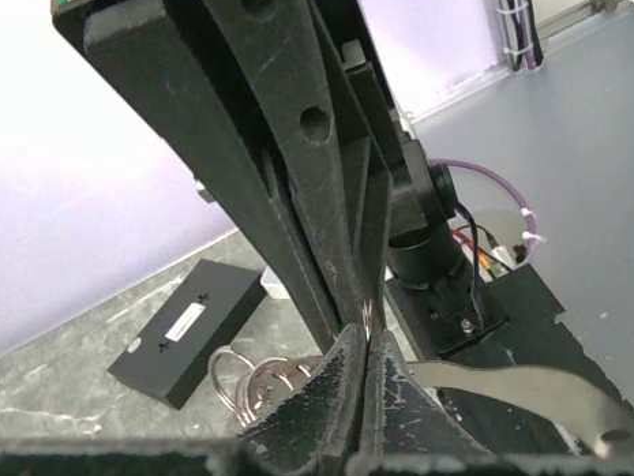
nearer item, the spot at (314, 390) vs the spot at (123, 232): the spot at (314, 390)
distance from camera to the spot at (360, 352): 11.9 centimeters
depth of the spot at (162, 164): 74.8 centimeters
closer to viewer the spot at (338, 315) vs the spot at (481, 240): the spot at (338, 315)
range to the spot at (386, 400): 9.3 centimeters
